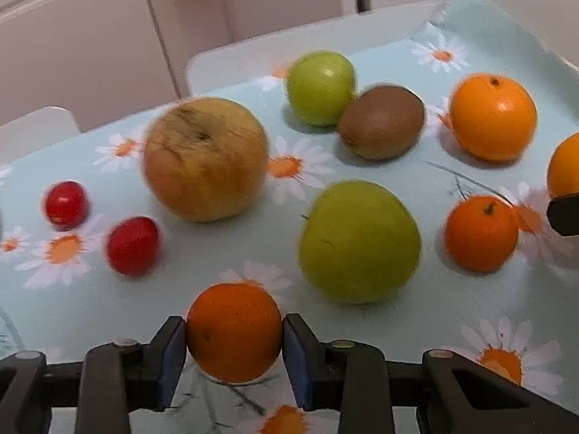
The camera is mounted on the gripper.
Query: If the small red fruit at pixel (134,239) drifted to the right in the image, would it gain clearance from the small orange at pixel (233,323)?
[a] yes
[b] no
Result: [b]
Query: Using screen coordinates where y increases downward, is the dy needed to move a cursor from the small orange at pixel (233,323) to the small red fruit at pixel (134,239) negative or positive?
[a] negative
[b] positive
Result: [a]
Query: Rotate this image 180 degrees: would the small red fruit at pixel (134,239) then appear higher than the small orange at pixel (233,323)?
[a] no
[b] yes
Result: [a]
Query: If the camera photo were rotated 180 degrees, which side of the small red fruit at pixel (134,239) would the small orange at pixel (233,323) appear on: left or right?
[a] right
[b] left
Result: [b]
